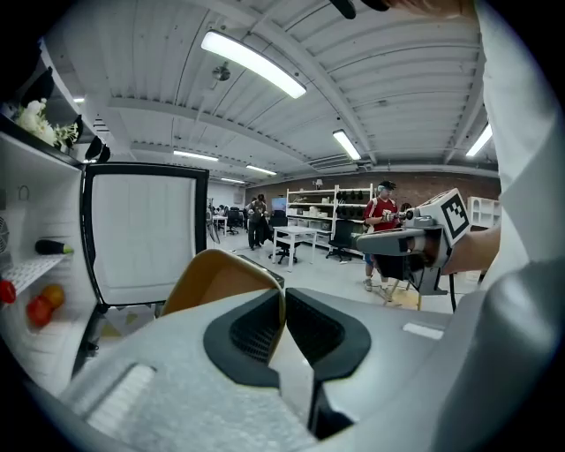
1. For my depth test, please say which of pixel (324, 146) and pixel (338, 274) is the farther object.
Pixel (324, 146).
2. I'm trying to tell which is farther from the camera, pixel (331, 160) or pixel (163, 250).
Pixel (331, 160).
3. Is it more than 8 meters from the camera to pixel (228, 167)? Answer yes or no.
No.
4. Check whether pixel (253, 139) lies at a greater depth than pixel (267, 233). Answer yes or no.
No.
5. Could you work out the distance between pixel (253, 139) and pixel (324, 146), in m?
1.87 meters.
